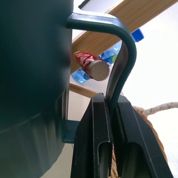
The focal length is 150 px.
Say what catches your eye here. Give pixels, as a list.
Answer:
- red-tipped peg (92, 67)

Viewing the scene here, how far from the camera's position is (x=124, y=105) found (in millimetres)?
74

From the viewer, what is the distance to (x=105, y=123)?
6.3 centimetres

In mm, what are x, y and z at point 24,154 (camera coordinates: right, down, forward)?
(-37, 37, 82)

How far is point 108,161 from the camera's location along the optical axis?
0.062m

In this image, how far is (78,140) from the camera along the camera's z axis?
0.201 ft

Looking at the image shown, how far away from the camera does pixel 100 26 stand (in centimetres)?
5.8

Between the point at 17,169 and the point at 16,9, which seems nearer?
the point at 16,9

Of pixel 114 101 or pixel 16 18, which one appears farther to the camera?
pixel 114 101

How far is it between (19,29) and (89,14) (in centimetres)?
2.9

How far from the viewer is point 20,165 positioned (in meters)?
0.089

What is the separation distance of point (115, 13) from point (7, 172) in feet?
0.463

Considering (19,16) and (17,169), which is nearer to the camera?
(19,16)

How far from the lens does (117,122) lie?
68 millimetres

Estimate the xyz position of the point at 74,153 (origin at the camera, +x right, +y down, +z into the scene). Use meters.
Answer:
(-0.006, 0.026, 0.059)

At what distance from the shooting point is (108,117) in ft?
0.220
